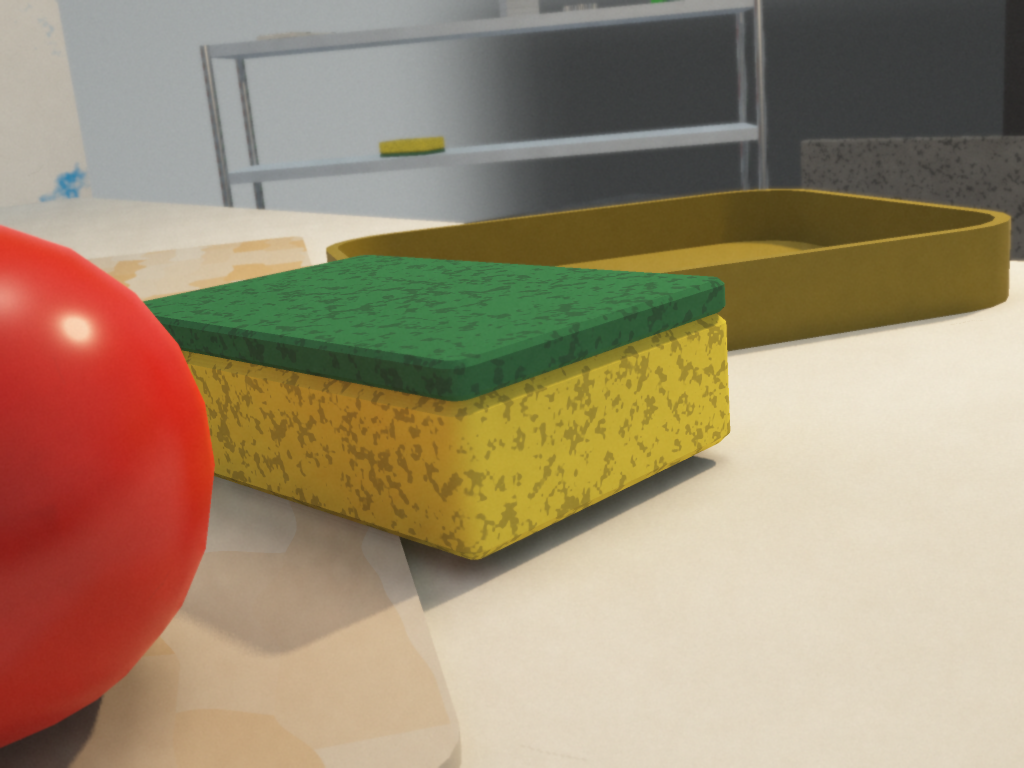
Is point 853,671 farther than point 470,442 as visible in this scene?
No

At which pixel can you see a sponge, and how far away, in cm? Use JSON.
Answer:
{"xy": [454, 388], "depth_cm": 16.0}

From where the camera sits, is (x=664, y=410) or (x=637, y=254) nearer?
(x=664, y=410)

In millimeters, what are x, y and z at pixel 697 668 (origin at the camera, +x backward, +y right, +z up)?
(-138, 23, -35)

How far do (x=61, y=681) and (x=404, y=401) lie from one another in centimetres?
6.7

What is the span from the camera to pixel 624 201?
6.214 m

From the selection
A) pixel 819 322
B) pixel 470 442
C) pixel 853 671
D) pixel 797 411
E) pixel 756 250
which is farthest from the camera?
pixel 756 250

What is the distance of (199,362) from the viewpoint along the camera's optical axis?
0.682ft

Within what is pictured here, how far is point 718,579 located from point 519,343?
0.146 ft

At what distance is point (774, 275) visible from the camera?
0.945 feet

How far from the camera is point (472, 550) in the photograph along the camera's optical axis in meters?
0.166

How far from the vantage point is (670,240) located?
17.22 inches

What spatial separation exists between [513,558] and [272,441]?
5.0 centimetres

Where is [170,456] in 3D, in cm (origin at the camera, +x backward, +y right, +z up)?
(-12.1, -3.6, -0.8)

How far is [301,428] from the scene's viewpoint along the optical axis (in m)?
0.188

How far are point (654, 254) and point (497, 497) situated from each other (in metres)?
0.280

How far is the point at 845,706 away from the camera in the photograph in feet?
0.418

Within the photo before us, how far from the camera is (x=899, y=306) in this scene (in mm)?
301
